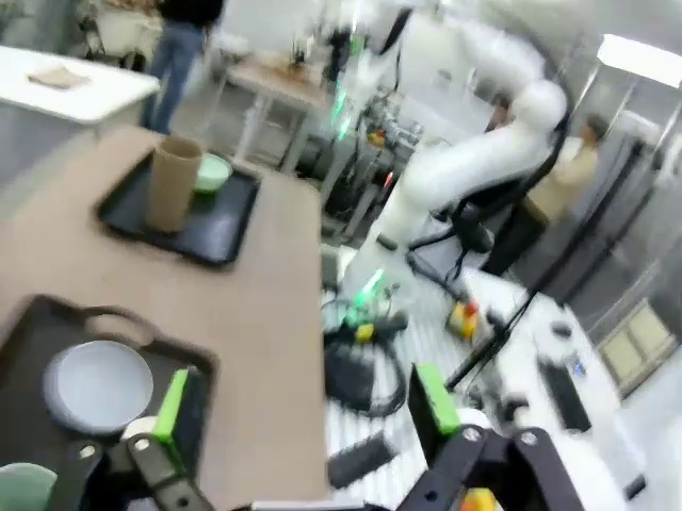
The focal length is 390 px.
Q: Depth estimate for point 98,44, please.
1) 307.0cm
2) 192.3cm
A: 1)
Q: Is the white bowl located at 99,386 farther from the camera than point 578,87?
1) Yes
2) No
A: 2)
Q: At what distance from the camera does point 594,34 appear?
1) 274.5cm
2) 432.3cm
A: 1)
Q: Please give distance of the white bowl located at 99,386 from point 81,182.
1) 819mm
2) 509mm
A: 2)
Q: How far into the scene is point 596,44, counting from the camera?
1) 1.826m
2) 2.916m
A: 2)
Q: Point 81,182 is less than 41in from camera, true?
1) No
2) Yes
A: 2)
